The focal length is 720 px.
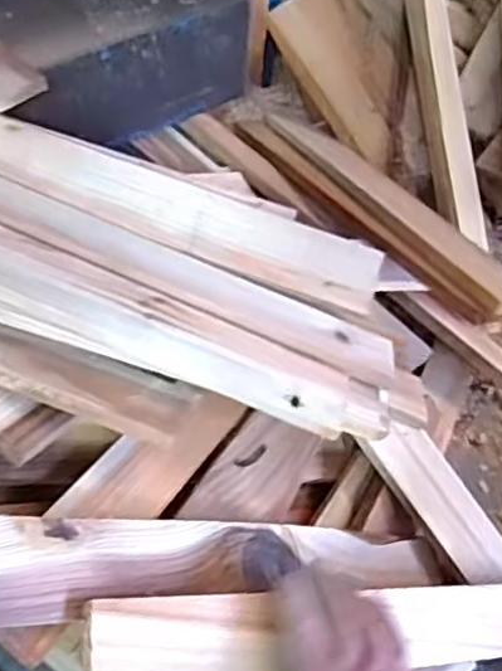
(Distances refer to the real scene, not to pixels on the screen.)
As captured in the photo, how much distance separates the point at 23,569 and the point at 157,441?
0.128 meters

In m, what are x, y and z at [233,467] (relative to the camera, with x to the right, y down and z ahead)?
(-0.014, 0.109, 0.588)

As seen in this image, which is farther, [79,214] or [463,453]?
[463,453]

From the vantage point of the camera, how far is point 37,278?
53.0cm

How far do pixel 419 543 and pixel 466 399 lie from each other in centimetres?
20.3

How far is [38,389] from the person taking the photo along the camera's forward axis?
489 mm

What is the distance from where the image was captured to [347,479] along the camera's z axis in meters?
0.701

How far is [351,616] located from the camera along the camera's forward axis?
1.585ft

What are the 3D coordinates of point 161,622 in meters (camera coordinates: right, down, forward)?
(-0.056, 0.181, 0.437)

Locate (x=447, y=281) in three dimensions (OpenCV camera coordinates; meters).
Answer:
(0.182, -0.048, 0.705)

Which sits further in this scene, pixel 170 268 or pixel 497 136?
pixel 497 136

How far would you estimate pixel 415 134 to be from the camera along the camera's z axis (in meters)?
0.935

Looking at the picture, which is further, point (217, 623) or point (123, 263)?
point (123, 263)

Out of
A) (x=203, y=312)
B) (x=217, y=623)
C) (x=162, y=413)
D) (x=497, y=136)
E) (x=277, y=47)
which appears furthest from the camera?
(x=277, y=47)

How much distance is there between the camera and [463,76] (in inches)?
38.72

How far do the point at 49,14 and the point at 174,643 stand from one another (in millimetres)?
607

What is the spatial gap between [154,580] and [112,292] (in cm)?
21.7

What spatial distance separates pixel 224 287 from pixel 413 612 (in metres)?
0.296

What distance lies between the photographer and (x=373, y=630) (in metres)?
0.481

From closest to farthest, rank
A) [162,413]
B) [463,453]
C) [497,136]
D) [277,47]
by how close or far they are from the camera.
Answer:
[162,413] < [463,453] < [497,136] < [277,47]

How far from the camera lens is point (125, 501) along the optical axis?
0.509 metres

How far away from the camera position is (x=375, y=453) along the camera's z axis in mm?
678

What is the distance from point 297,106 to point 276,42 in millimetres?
87
